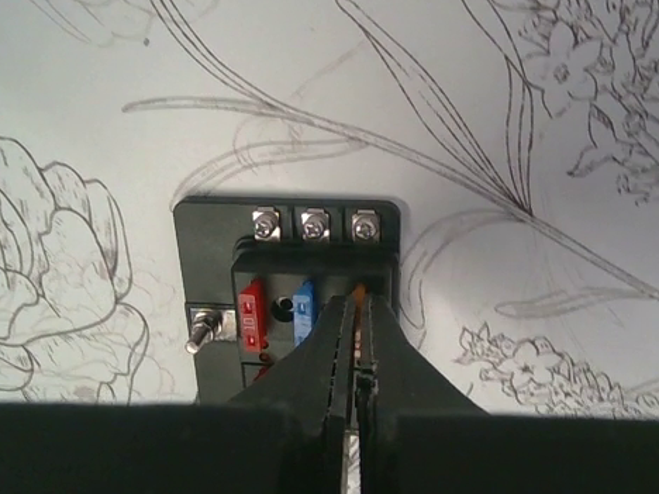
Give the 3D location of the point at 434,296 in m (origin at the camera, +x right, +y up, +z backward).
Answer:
(0.034, -0.016, -0.176)

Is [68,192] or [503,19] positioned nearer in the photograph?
[503,19]

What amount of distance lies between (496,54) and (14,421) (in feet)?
0.47

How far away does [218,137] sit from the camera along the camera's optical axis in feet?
0.55

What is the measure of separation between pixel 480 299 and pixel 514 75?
69mm

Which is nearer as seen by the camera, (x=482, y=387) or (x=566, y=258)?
(x=566, y=258)

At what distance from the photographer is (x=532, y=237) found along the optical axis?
6.43 inches

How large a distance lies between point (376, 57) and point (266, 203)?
0.05 m

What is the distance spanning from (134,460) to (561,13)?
14.9 centimetres

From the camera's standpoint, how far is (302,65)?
157 millimetres

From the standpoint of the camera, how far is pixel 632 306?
6.54 inches

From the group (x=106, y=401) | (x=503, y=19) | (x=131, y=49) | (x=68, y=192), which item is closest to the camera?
(x=503, y=19)

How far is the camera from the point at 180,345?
0.657 feet

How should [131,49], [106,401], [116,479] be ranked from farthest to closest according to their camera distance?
[106,401] > [131,49] > [116,479]

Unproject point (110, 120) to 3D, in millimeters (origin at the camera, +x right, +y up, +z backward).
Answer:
(-67, 39, -173)

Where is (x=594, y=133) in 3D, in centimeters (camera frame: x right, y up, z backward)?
(7.4, 3.2, -14.9)

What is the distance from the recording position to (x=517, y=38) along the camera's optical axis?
0.473 ft

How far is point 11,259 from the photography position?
7.82 inches

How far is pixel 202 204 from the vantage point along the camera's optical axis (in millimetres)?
173

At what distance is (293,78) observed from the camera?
15.8cm

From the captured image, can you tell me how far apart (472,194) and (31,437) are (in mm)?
144

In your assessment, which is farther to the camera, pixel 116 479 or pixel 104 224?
pixel 104 224

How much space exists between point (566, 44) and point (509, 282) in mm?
71
